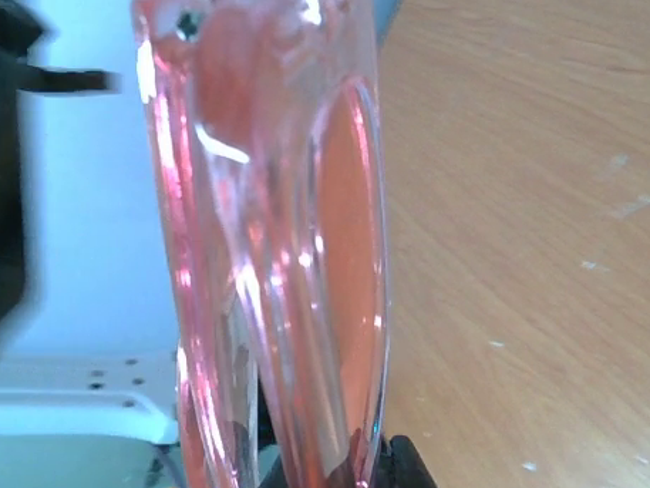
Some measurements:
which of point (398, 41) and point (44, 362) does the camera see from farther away That's point (398, 41).
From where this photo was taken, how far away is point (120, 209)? Estimated at 69.2 cm.
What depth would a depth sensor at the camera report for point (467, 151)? It's about 44.8 cm away.
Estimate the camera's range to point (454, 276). 43.0 cm or so.
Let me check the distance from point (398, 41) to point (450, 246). I'd say 24.7 cm.
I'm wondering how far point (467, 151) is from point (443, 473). 24.8 cm or so.
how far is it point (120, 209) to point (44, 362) Looks like 30.8 cm.
